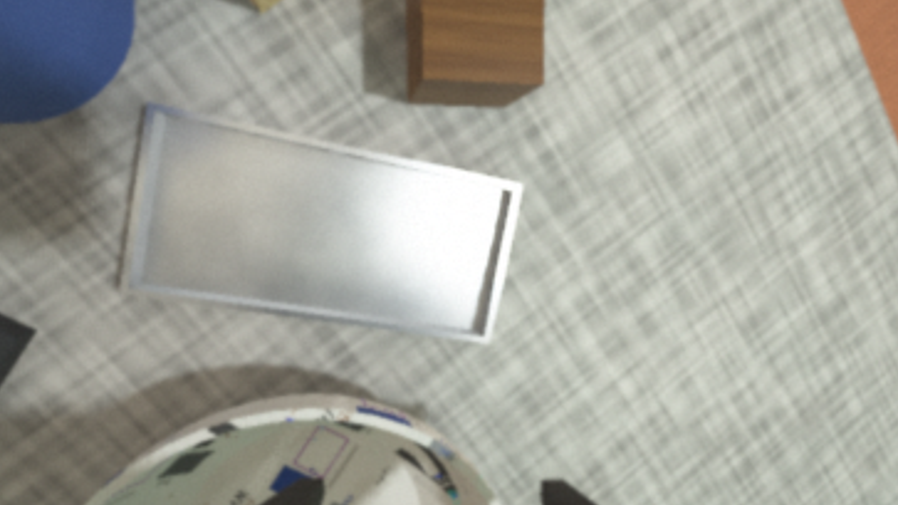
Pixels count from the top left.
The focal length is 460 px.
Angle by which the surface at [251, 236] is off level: 0°
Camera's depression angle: 76°
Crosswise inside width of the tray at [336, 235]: 5.0 cm
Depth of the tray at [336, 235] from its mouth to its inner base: 0.8 cm
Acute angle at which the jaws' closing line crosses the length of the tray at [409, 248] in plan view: 11°
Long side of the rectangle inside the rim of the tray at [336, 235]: 10.6 cm
